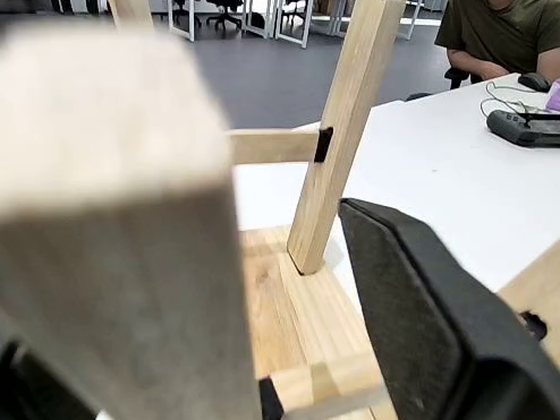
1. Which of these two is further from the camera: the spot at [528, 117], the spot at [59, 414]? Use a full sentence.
Between the spot at [528, 117] and the spot at [59, 414], the more distant from the lens is the spot at [528, 117].
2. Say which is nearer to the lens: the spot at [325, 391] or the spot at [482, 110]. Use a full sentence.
In the depth comparison of the spot at [325, 391] and the spot at [482, 110], the closer one is the spot at [325, 391].
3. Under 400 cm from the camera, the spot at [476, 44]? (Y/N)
Y
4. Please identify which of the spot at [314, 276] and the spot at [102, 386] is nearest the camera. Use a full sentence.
Of the spot at [314, 276] and the spot at [102, 386], nearest the camera position is the spot at [102, 386].
